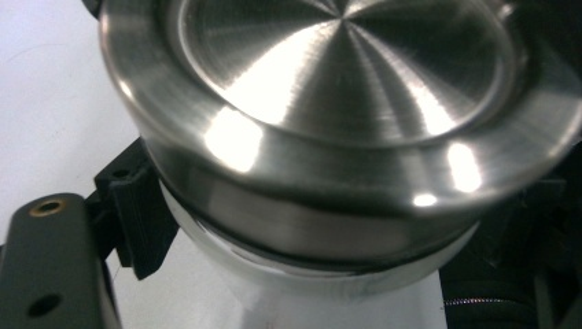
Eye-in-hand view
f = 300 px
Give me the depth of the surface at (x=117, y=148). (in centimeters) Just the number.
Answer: 22.3
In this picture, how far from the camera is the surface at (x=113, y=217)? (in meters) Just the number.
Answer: 0.075
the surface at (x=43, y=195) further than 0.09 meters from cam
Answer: Yes
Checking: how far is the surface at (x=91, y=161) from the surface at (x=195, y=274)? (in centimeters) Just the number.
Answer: 11.6
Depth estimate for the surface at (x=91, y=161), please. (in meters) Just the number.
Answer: 0.214
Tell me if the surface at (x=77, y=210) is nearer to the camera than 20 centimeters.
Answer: Yes
